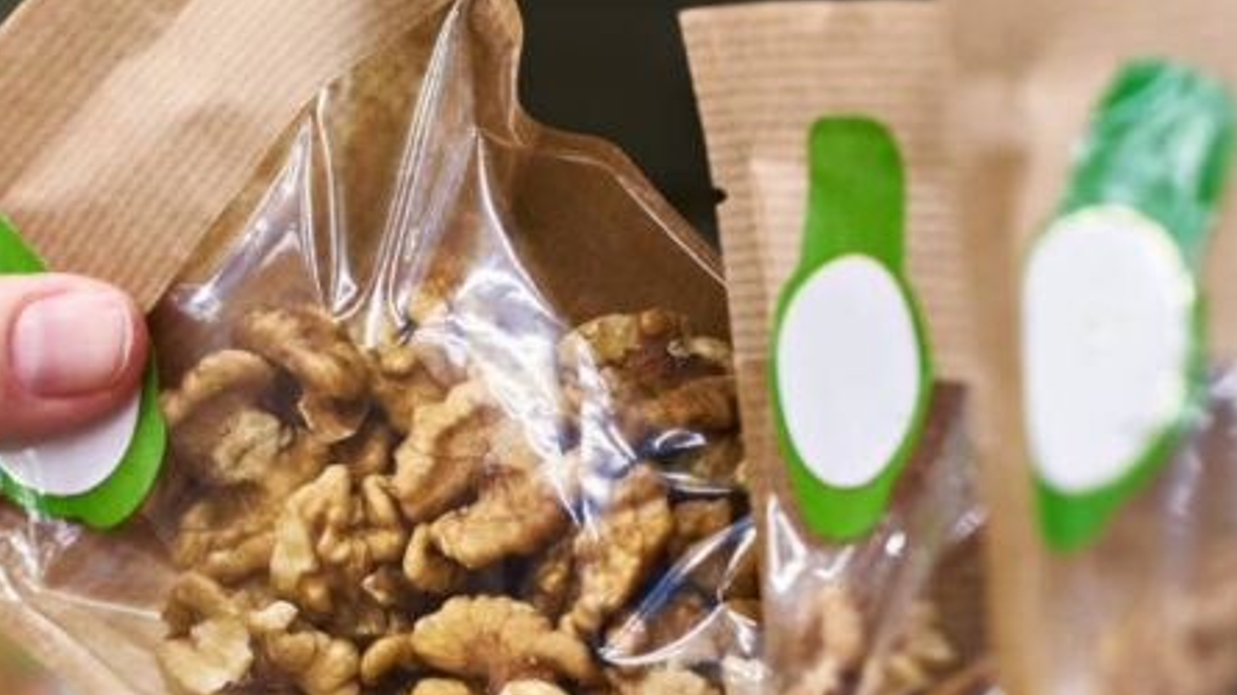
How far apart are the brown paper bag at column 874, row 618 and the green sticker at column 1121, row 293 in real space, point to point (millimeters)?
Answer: 73 millimeters
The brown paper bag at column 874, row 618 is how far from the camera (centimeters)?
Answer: 45.0 centimeters
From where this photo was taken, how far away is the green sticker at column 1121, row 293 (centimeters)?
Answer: 39.5 centimeters
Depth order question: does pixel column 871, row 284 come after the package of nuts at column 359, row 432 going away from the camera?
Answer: nope
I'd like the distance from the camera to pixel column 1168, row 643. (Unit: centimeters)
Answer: 38.9 centimeters
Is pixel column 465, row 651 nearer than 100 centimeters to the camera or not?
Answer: yep
